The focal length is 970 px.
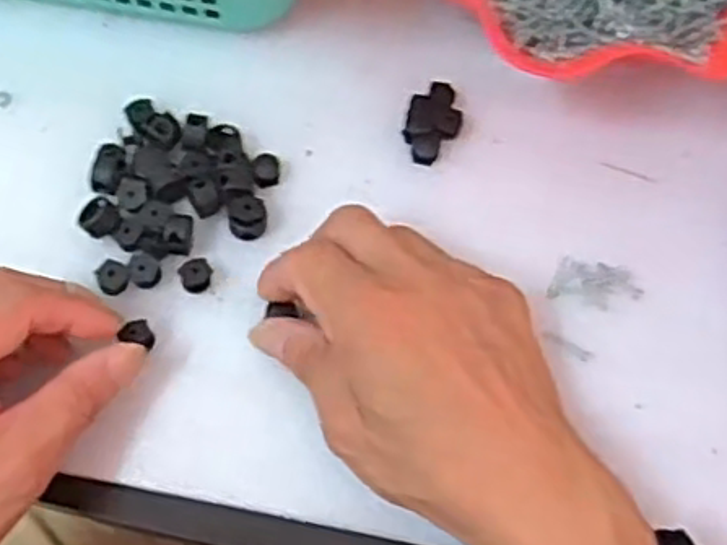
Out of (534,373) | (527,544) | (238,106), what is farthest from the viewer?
(238,106)

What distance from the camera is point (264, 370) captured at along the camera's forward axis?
1.301ft

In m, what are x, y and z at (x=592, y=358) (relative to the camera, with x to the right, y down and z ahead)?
(0.092, 0.035, 0.400)

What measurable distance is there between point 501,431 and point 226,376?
0.121 metres

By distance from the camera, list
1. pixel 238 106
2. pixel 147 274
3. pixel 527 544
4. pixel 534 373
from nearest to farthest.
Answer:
1. pixel 527 544
2. pixel 534 373
3. pixel 147 274
4. pixel 238 106

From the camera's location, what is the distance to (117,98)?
441 mm

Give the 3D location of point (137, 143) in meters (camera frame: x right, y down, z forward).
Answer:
(-0.102, -0.058, 0.426)

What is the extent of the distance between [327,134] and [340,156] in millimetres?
13

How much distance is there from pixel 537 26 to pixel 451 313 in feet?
0.513

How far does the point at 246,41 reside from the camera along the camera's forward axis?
462mm

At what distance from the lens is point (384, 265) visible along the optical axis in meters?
0.354

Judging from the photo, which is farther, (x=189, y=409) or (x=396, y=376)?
(x=189, y=409)

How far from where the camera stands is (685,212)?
16.88 inches

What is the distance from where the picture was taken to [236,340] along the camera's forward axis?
0.399 m

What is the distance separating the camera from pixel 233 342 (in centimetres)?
39.9

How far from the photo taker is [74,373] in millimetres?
350

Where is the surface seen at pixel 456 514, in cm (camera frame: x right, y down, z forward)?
(3.1, 8.2, 33.1)

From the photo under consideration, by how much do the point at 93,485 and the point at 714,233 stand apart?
0.279 m

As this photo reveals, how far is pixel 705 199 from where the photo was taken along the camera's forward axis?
43.2 cm

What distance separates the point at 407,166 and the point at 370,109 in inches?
1.37

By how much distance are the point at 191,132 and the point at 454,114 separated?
0.389ft

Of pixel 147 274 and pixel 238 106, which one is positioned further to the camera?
pixel 238 106
